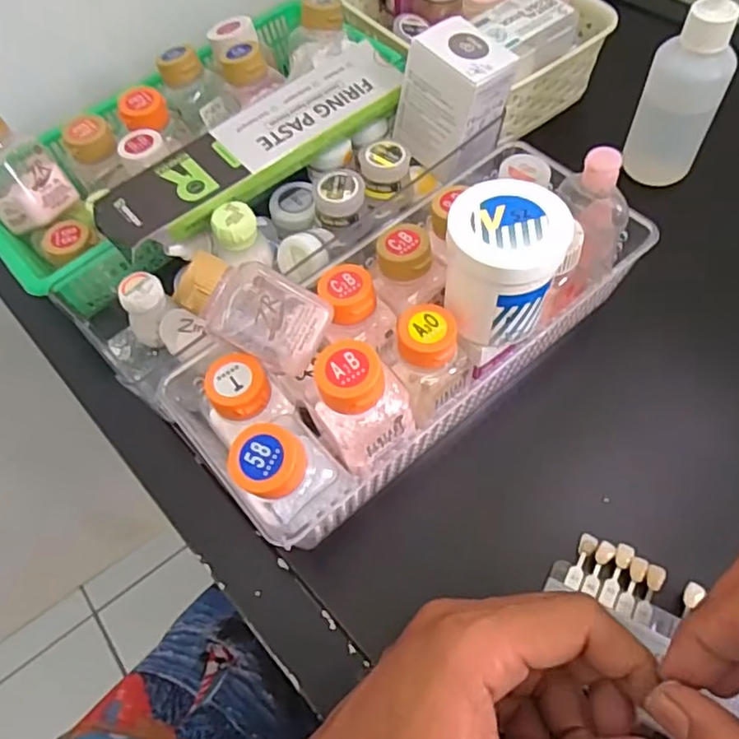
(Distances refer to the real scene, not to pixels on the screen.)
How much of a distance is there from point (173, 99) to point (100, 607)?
0.82 meters

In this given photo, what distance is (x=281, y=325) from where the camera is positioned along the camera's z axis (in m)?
0.29

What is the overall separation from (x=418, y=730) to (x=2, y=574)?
2.762 feet

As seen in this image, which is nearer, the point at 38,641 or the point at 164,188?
the point at 164,188

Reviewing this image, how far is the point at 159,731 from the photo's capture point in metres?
0.42

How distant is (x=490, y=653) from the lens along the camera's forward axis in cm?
21.9

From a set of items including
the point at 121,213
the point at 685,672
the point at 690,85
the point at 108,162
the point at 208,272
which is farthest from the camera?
the point at 108,162

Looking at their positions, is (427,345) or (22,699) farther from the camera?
(22,699)

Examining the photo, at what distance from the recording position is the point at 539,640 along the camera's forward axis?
0.732ft

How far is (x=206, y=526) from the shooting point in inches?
12.82

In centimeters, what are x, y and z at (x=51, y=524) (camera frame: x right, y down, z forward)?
(-44.9, 21.9, 86.9)

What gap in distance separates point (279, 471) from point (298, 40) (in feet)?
1.16

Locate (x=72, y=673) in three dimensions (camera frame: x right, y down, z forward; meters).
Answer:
(-0.456, 0.466, 0.942)

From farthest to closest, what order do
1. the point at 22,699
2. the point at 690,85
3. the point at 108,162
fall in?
the point at 22,699 → the point at 108,162 → the point at 690,85

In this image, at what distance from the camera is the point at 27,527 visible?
0.83 m

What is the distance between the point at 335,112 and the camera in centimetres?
38.2

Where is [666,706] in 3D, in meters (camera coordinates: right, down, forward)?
(0.100, 0.113, 0.206)

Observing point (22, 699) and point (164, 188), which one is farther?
point (22, 699)

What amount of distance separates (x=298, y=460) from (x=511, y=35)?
32.6cm

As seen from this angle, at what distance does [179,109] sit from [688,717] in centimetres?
45.7

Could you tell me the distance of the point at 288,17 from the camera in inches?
19.34

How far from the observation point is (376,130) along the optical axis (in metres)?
0.42

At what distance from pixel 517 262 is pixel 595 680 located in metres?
0.17
